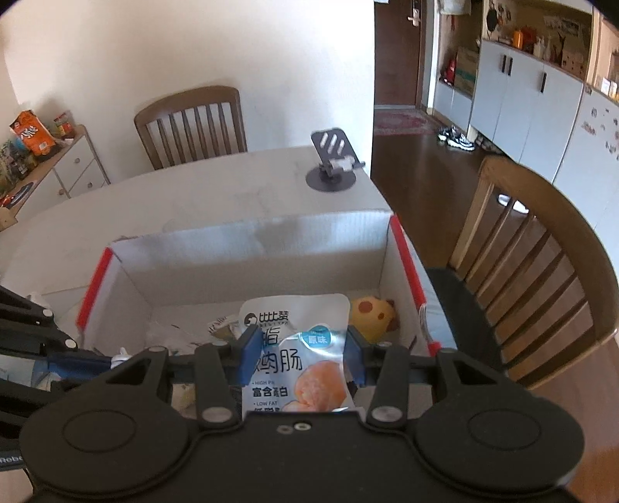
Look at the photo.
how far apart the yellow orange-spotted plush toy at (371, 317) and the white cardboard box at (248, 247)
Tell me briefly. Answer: roughly 12.5 cm
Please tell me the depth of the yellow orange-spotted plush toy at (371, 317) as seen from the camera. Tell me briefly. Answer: Depth: 22.8 cm.
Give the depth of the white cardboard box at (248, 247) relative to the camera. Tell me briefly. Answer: Estimated at 26.0 cm.
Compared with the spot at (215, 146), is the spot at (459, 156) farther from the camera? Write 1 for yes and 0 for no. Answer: 1
